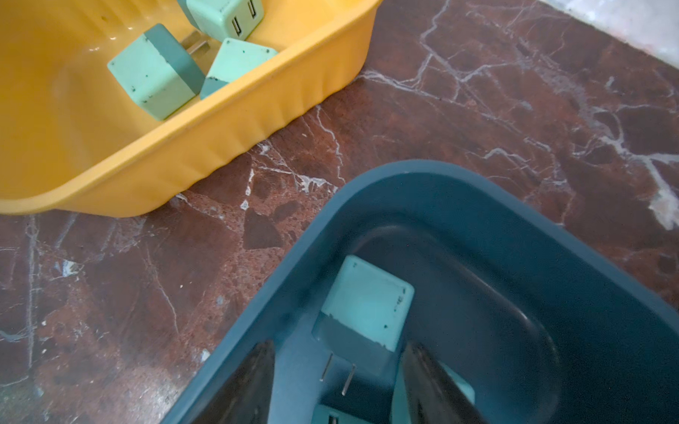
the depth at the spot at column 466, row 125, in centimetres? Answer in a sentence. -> Seen from the camera, the spot at column 466, row 125 lies at a depth of 18.2 centimetres.
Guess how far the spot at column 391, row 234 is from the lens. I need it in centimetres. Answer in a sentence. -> The distance between the lens and the spot at column 391, row 234 is 16.0 centimetres.
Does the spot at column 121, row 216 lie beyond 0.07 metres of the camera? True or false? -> true
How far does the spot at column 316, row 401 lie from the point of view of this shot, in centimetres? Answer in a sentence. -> The estimated depth of the spot at column 316, row 401 from the camera is 14.3 centimetres.
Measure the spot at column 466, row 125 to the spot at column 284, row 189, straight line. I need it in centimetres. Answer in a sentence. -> The segment joining the spot at column 466, row 125 and the spot at column 284, row 189 has a length of 13.8 centimetres.
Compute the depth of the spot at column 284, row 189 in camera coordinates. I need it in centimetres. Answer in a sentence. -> The distance from the camera to the spot at column 284, row 189 is 17.5 centimetres.
